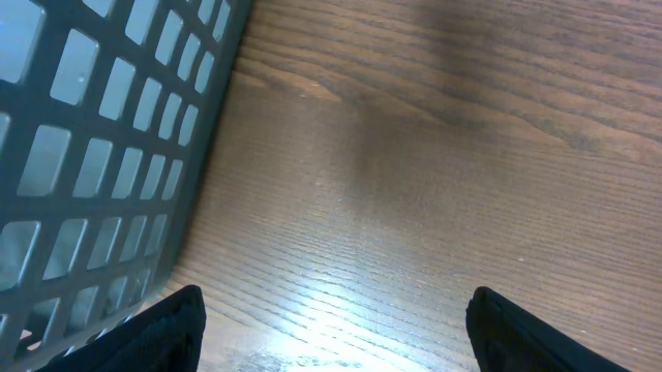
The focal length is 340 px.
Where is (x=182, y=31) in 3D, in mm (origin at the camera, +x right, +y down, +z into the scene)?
(-82, -84, 181)

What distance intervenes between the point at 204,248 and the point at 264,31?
0.18 meters

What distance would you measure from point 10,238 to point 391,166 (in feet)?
0.68

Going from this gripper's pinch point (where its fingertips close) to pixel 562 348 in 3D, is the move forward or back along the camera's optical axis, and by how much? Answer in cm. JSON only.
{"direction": "back", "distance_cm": 3.4}

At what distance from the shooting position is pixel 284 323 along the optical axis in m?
0.25

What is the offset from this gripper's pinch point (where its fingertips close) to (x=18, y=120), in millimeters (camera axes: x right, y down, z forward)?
(-102, -55, 14)

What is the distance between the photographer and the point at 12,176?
0.11 meters

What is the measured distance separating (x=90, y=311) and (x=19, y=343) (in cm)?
3.2

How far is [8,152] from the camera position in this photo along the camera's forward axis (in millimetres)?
109

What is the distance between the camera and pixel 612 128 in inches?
8.96

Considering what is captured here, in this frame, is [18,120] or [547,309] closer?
[18,120]

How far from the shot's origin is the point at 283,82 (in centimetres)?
26.5

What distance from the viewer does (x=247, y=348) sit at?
0.25 m

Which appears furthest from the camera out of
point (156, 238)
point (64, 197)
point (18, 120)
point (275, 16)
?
point (275, 16)

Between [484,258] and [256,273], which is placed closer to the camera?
[484,258]

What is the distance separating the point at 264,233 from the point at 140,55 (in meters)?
0.14

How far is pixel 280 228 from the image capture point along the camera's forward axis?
0.837 ft

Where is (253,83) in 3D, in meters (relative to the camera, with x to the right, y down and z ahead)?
(-0.063, -0.082, 0.268)

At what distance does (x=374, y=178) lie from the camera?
24.8 centimetres

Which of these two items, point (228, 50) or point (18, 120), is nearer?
point (18, 120)

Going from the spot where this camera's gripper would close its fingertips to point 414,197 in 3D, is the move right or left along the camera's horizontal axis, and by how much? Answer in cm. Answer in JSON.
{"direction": "right", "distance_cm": 5.9}

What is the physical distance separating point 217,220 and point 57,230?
0.425 feet

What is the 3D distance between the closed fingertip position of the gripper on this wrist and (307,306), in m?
0.16

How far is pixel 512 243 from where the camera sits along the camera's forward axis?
23.1 centimetres

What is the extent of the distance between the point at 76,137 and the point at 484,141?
0.775 ft

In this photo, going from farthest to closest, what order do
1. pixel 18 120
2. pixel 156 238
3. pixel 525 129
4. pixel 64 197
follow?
pixel 525 129 > pixel 156 238 > pixel 64 197 > pixel 18 120

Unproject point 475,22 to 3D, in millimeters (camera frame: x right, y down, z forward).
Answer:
(105, -122, 248)
